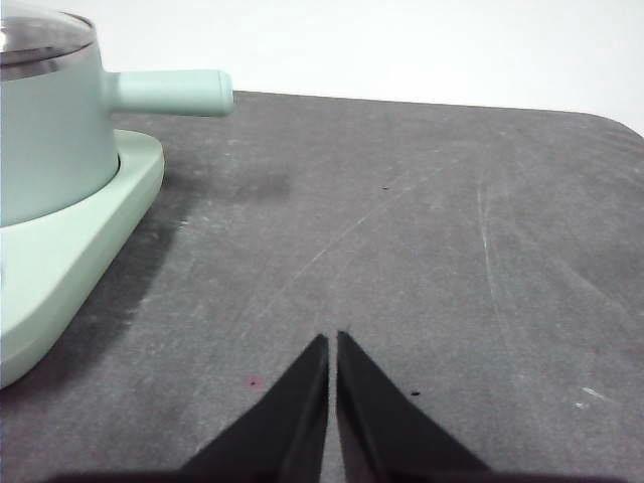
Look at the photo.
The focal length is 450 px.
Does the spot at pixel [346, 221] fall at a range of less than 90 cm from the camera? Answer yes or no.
Yes
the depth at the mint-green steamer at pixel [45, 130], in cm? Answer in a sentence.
Its depth is about 25.3 cm.
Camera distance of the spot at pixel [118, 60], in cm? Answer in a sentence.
I'd say 66.0 cm.
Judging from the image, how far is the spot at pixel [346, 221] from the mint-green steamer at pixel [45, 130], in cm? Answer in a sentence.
It comes to 22.7 cm.
